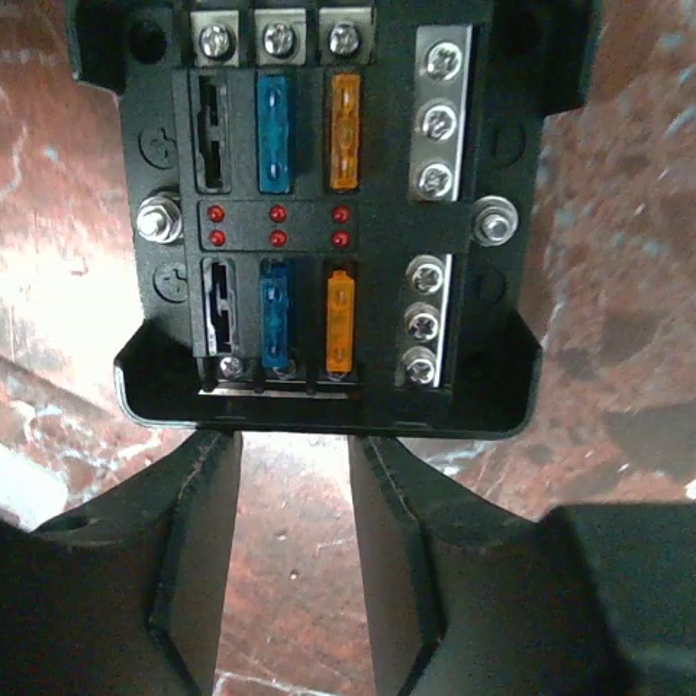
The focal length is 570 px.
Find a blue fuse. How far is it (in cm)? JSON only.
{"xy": [273, 116], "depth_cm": 9.7}
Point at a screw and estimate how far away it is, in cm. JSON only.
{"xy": [444, 58], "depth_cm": 9.2}
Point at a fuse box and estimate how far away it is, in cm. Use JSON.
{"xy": [331, 158], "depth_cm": 10.1}
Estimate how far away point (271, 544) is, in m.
0.175
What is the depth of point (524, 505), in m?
0.161
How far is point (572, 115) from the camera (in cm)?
12.2
